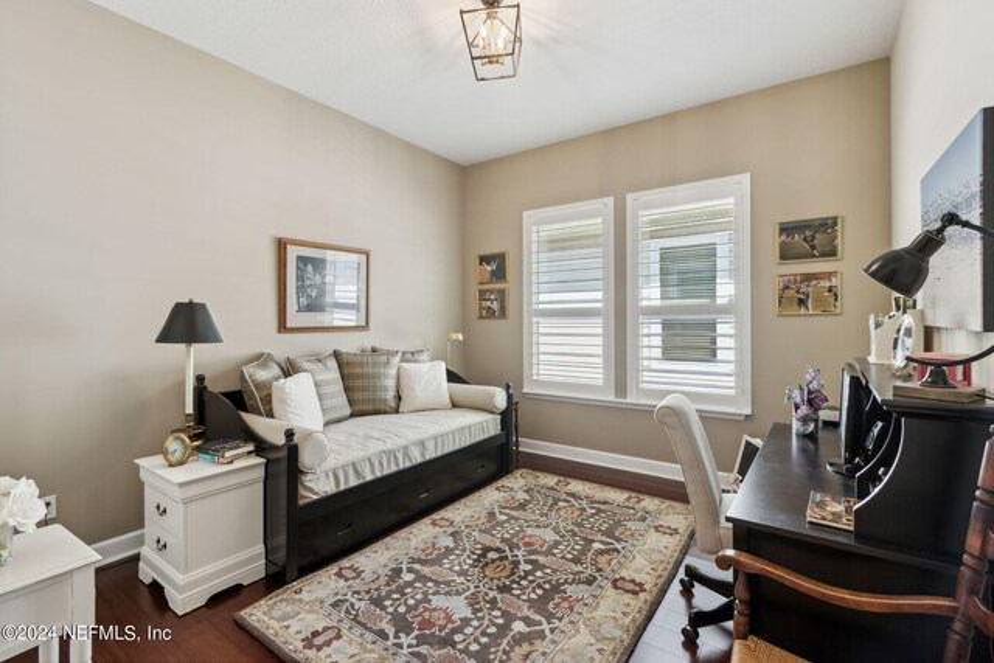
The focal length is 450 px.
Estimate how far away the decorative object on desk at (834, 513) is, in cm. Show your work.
Edges: (806, 508), (854, 516)
Actual size ≈ 14.5 cm
Size in the image = √((854 − 806)² + (516 − 508)²) = 49 px
Distance from the camera = focal length × actual size ÷ size in the image = 450 × 14.5 ÷ 49 = 133.2 cm
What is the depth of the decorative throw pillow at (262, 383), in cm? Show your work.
Edges: (264, 352), (264, 417)
Actual size ≈ 39.3 cm
Size in the image = 417 − 352 = 65 px
Distance from the camera = focal length × actual size ÷ size in the image = 450 × 39.3 ÷ 65 = 272.1 cm
